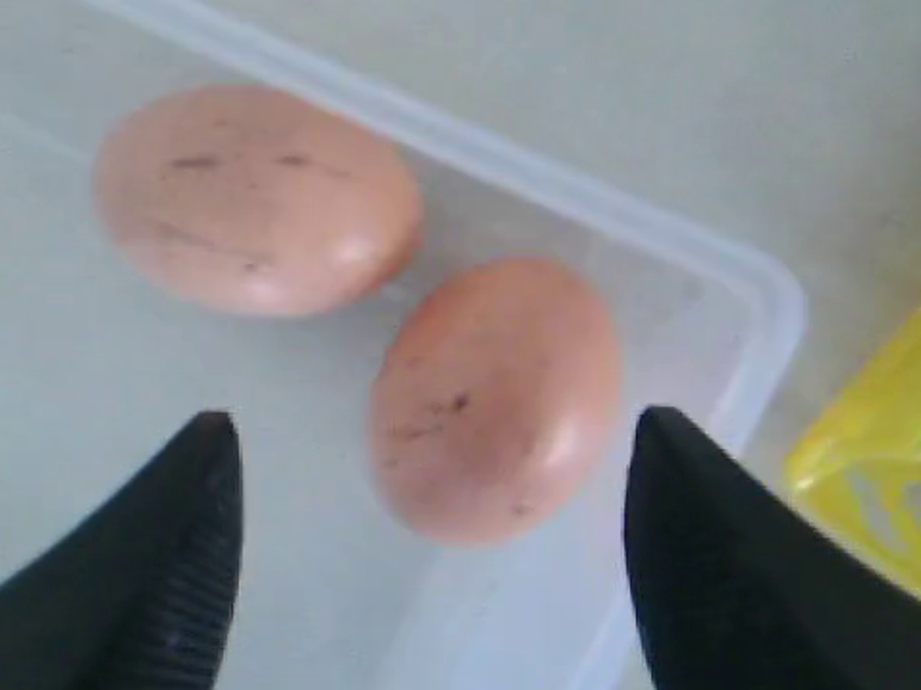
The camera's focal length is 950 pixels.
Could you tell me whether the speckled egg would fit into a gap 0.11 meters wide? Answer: Yes
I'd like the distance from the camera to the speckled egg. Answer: From the lens, the speckled egg is about 0.159 meters away.
